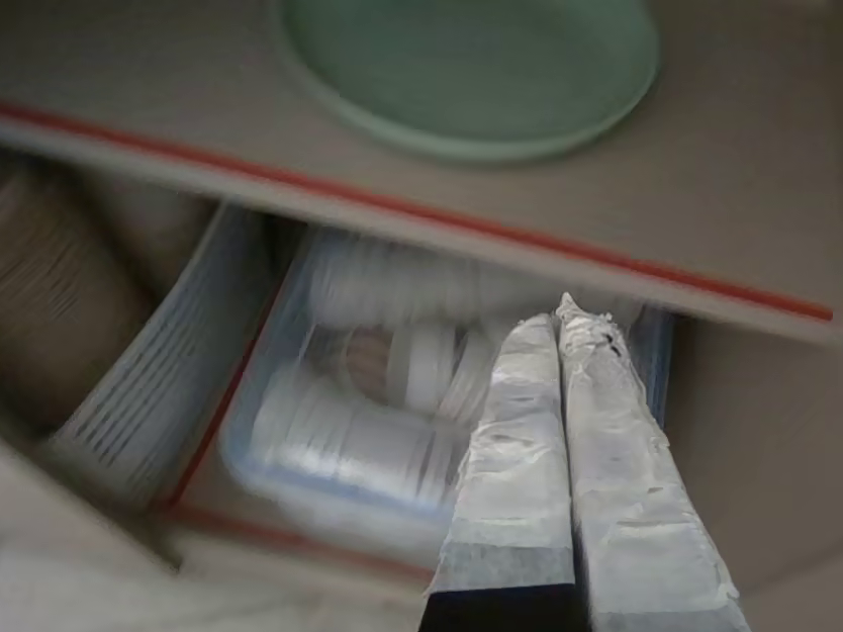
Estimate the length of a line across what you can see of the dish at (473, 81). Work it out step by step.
Real size ≈ 18.1 cm
Edges: (301, 81), (653, 81)
Apparent size = 653 − 301 = 352 px
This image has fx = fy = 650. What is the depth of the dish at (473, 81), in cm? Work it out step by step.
Distance = focal length × real size ÷ apparent size = 650 × 18.1 ÷ 352 = 33.4 cm
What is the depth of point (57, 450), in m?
0.428
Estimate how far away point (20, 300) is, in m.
0.424
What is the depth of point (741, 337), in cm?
41.7
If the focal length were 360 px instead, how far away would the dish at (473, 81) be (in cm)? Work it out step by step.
Distance = focal length × real size ÷ apparent size = 360 × 18.1 ÷ 352 = 18.5 cm
